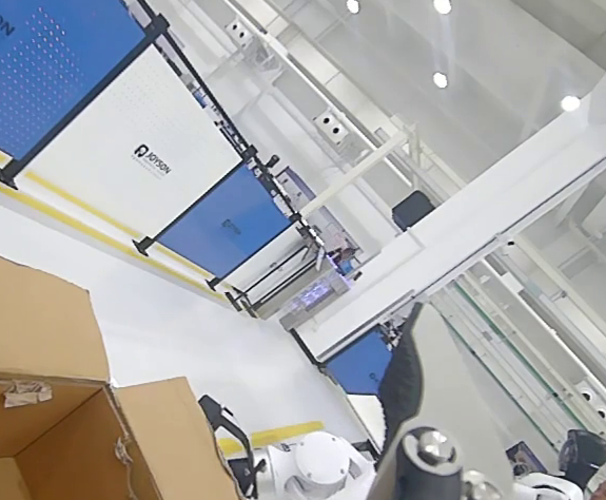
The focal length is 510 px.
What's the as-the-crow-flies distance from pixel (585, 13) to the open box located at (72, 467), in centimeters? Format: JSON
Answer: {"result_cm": 899.6}
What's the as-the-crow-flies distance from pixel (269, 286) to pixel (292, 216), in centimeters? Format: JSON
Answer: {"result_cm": 129.4}
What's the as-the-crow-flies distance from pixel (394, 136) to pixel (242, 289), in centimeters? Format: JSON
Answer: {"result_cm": 427.2}
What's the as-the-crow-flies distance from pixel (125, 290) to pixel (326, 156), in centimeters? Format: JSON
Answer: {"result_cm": 600.0}
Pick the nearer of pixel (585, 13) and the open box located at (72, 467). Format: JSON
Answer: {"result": "open box located at (72, 467)"}
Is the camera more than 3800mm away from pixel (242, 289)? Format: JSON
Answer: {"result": true}
